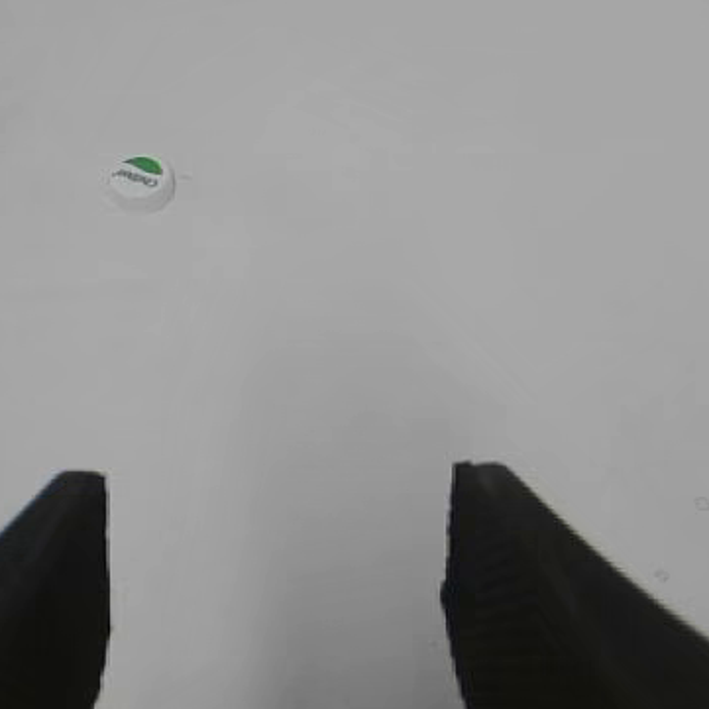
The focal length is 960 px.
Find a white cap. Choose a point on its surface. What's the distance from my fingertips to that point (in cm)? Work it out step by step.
Where the fingertips would meet: at (282, 539), depth ≈ 12.1 cm
White cap: at (140, 181), depth ≈ 47.5 cm
Ahead = object depth − fingertip depth = 47.5 − 12.1 = 35.4 cm
Right of the fingertips ≈ -7.3 cm
Down from the fingertips ≈ -10.2 cm
Distance = √(ahead² + right² + down²) = √(35.4² + (-7.3)² + (-10.2)²) = 37.6 cm
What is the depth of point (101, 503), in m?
0.113
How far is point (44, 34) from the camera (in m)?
0.548
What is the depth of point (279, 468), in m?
0.387
